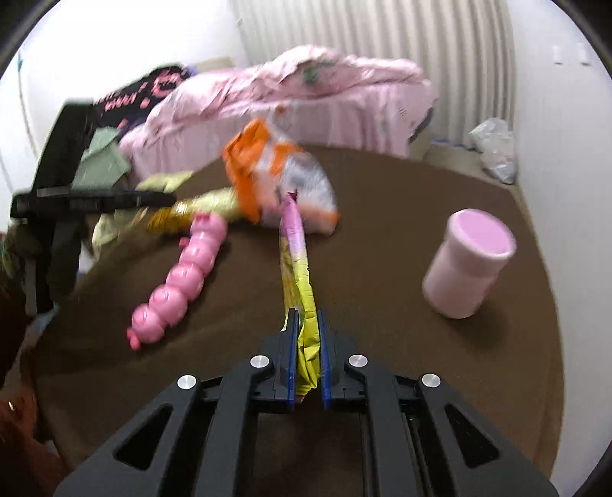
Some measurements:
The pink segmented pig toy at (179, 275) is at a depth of 170 mm.
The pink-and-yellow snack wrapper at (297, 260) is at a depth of 121 mm.
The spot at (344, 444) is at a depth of 101 mm.
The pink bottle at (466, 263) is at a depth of 121 mm.
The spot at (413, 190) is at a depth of 278 mm.
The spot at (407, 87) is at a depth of 643 mm.
